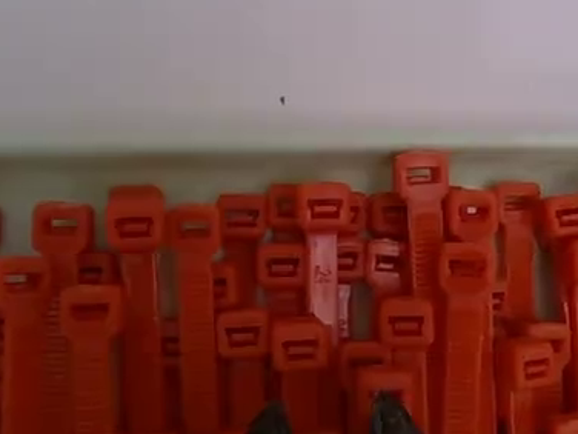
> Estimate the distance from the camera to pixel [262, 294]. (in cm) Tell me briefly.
The scene depth at pixel [262, 294] is 10.8 cm.
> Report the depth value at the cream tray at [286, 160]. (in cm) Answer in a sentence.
The distance between the lens and the cream tray at [286, 160] is 10.9 cm.
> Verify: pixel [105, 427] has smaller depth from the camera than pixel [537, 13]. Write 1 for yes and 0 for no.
1
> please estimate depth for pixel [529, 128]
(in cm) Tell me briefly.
The photo places pixel [529, 128] at a depth of 12.7 cm.
